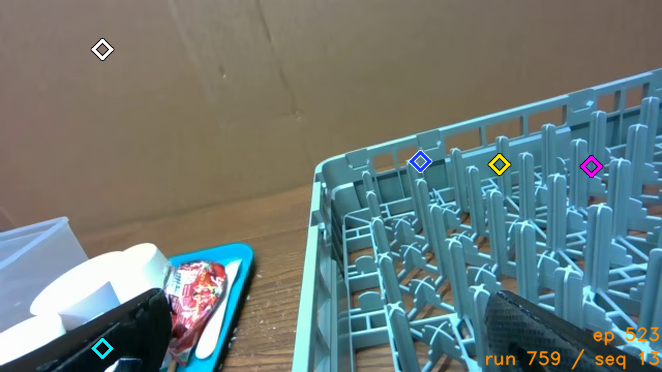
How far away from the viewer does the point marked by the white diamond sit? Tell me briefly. 579 mm, roughly.
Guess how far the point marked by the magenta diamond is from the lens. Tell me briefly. Estimated at 379 mm.
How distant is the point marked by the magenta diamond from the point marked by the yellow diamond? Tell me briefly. That's roughly 102 mm.
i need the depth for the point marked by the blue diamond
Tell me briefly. 432 mm, roughly.
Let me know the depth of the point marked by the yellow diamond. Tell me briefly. The point marked by the yellow diamond sits about 388 mm away.
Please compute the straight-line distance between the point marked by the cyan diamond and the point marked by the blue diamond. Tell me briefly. It's about 405 mm.
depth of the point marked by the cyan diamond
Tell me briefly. Close to 68 mm.
